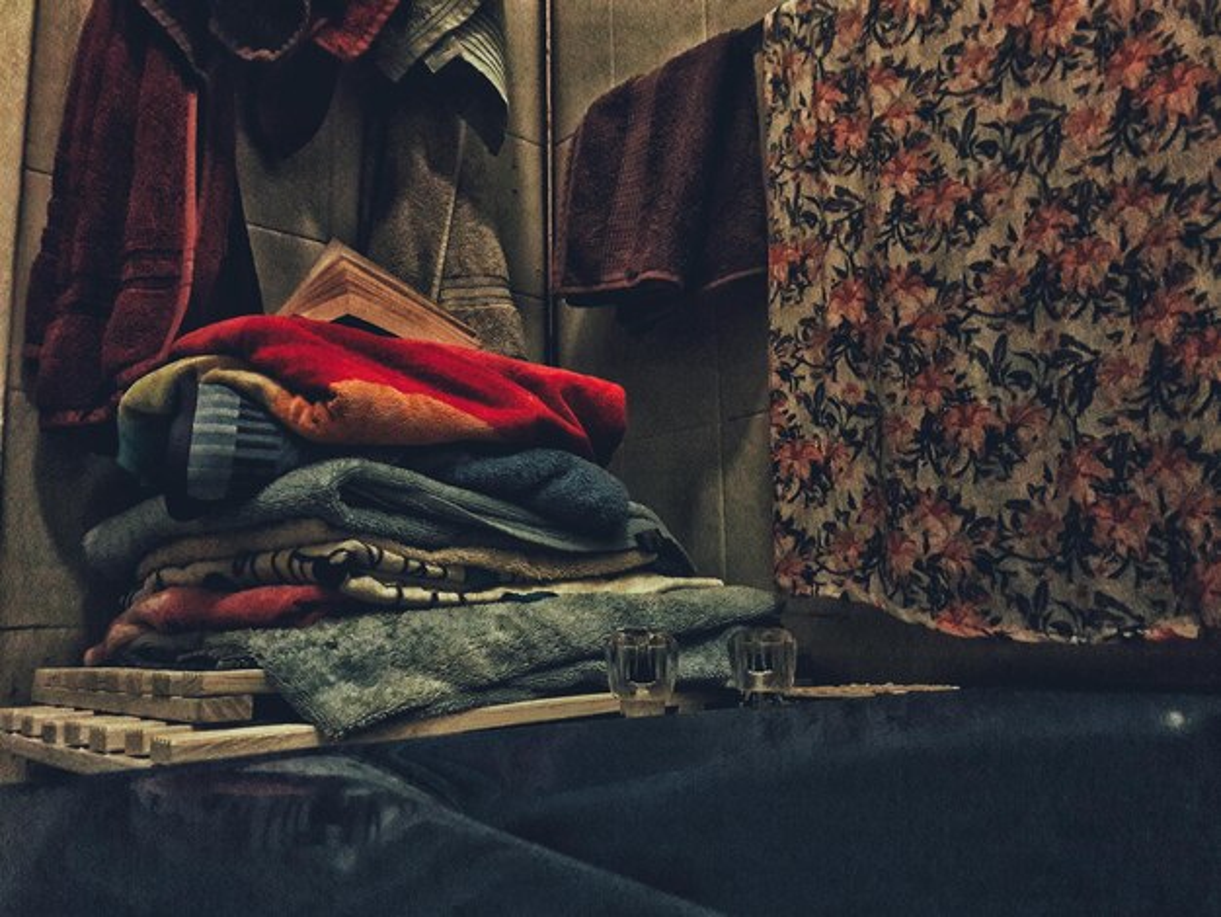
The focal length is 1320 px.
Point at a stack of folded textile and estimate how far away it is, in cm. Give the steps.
Location: (385, 521)
Endpoints: (121, 463), (771, 603)
Apparent size = √((771 − 121)² + (603 − 463)²) = 665 px
Actual size ≈ 45.1 cm
Distance from the camera = focal length × actual size / apparent size = 1320 × 45.1 / 665 = 89.5 cm
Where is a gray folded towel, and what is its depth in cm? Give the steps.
Location: (383, 518)
Endpoints: (102, 523), (681, 547)
Apparent size = √((681 − 102)² + (547 − 523)²) = 579 px
Actual size ≈ 39.4 cm
Distance from the camera = focal length × actual size / apparent size = 1320 × 39.4 / 579 = 89.8 cm
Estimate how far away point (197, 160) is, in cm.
106.2
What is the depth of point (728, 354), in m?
1.19
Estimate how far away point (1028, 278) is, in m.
0.91
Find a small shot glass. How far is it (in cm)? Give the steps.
Location: (642, 670)
Endpoints: (638, 629), (646, 715)
Apparent size = √((646 − 638)² + (715 − 629)²) = 86 px
Actual size ≈ 5.7 cm
Distance from the camera = focal length × actual size / apparent size = 1320 × 5.7 / 86 = 87.5 cm
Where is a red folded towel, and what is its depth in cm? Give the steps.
Location: (414, 387)
Endpoints: (176, 348), (625, 426)
Apparent size = √((625 − 176)² + (426 − 348)²) = 456 px
Actual size ≈ 31.7 cm
Distance from the camera = focal length × actual size / apparent size = 1320 × 31.7 / 456 = 91.8 cm
